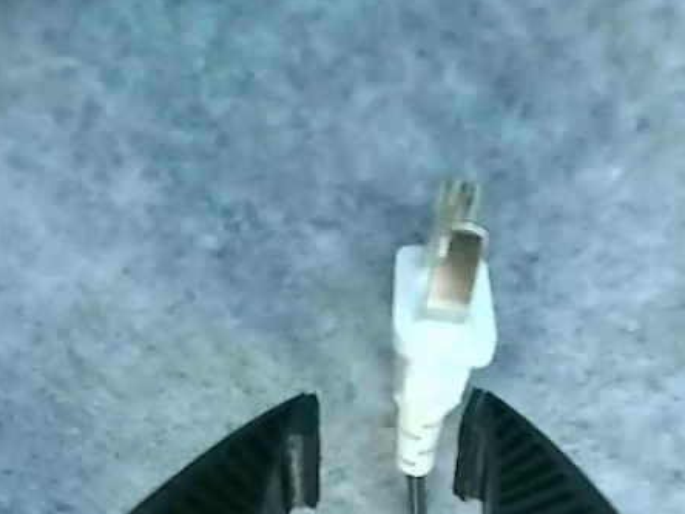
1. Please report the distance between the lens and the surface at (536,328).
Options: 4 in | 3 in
4 in
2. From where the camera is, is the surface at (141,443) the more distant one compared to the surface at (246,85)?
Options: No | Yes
Yes
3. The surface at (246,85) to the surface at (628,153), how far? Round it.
2 in.
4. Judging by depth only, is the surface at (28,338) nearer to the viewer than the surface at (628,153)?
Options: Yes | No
No
